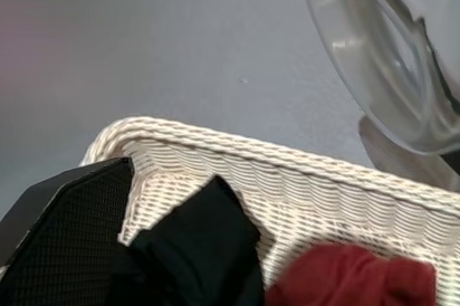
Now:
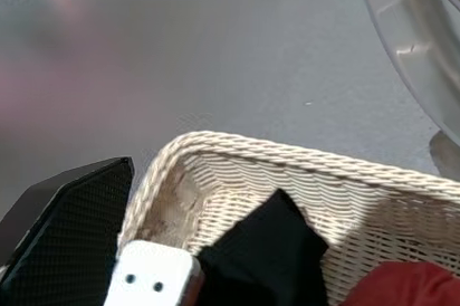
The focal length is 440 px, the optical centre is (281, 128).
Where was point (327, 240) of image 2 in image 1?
[262, 223]
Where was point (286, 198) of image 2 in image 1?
[223, 184]
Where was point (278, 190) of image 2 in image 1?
[216, 176]
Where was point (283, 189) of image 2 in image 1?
[220, 175]
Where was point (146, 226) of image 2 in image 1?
hidden
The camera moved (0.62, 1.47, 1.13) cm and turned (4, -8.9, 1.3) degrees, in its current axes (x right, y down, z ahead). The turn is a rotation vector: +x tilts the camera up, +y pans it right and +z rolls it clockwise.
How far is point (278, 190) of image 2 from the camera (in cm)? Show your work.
In image 1: (216, 176)
Lens distortion: small
With the camera's turn undone = (216, 176) rotated by (-4, 8.9, -1.3) degrees = (286, 207)
Parallax in y = 207 - 190 = 17 px
Pixels from centre = 207 - 128 = 79 px
Depth = (focal length * move down - pixels from centre * move ahead) / parallax = (440 * 1.47 - 79 * 1.13) / 17 = (646.8 - 89.27) / 17 = 557.53 / 17 = 32.8 cm
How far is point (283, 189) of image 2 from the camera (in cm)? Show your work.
In image 1: (220, 175)
Lens distortion: small
With the camera's turn undone = (220, 175) rotated by (-4, 8.9, -1.3) degrees = (290, 206)
Parallax in y = 206 - 189 = 17 px
Pixels from centre = 206 - 128 = 78 px
Depth = (focal length * move down - pixels from centre * move ahead) / parallax = (440 * 1.47 - 78 * 1.13) / 17 = (646.8 - 88.14) / 17 = 558.66 / 17 = 32.9 cm
